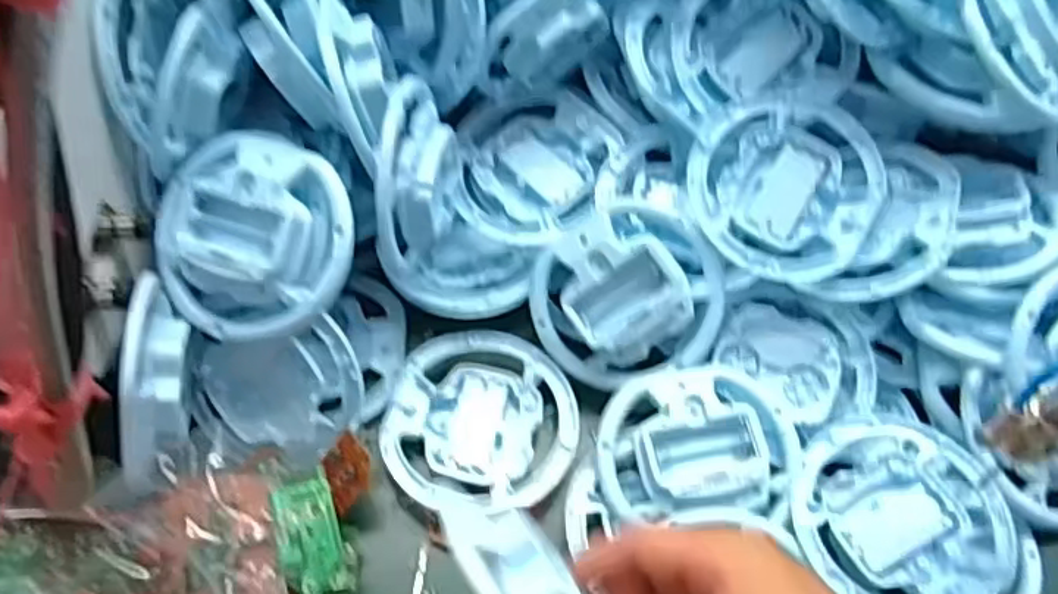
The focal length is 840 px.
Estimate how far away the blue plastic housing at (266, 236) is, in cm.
42.1
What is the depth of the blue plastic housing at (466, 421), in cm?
46.2
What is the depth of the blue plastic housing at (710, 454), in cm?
43.4
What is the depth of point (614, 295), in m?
0.45
